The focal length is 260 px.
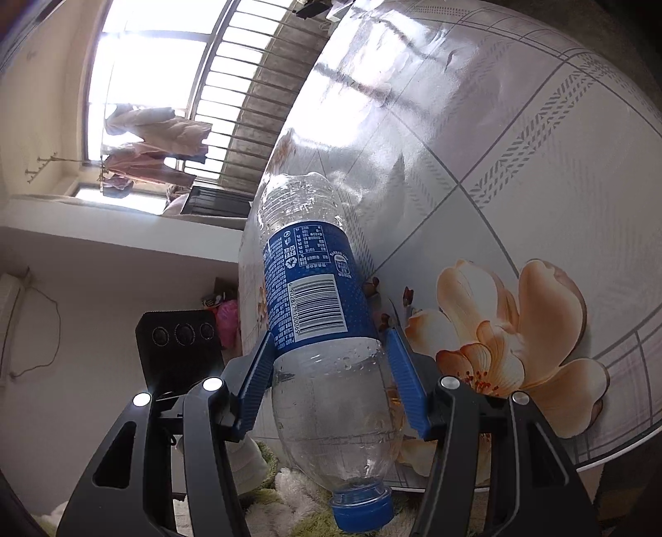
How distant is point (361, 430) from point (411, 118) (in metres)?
0.17

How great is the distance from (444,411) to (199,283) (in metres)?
1.61

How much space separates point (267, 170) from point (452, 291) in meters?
0.50

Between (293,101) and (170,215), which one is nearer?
(170,215)

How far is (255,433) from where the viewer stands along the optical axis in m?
0.35

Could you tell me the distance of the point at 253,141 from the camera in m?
2.17

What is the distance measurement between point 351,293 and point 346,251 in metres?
0.03

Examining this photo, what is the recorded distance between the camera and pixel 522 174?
0.07 metres

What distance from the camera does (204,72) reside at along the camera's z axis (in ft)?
4.82

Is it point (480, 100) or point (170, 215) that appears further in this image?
point (170, 215)

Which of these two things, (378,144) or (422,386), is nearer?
(422,386)

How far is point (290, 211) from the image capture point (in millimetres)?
158

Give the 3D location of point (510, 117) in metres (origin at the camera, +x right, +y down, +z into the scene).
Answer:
(0.080, -0.068, 0.074)

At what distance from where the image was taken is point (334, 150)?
0.23 m

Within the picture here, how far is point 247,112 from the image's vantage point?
191.4cm

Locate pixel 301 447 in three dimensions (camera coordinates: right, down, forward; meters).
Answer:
(-0.012, 0.081, 0.098)

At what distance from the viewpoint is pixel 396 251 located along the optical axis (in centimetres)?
13.6

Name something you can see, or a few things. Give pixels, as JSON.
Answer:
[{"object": "barred window", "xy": [165, 74]}]
